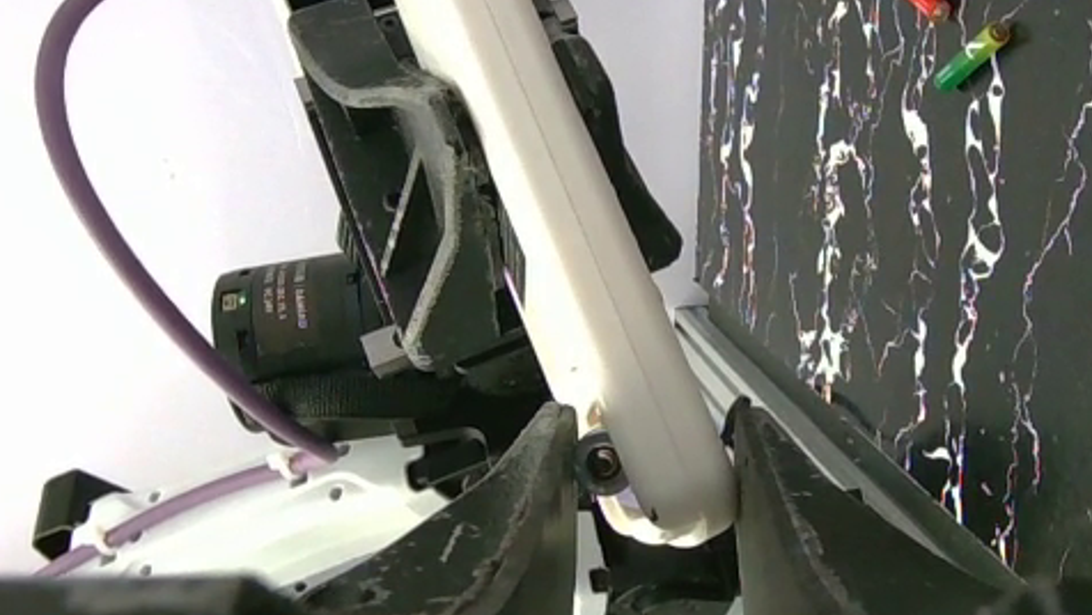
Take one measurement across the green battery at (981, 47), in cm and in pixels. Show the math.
Real size ≈ 4.0 cm
Endpoints: (938, 88), (1005, 25)
Size in the image = √((1005 - 938)² + (88 - 25)²) = 92 px
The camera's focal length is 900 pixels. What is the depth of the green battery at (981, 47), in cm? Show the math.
Depth = focal length · real size / size in the image = 900 · 4.0 / 92 = 39.1 cm
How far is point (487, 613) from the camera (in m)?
0.067
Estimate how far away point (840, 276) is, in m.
0.526
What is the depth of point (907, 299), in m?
0.458
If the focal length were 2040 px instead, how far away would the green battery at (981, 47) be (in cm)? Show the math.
Depth = focal length · real size / size in the image = 2040 · 4.0 / 92 = 88.7 cm
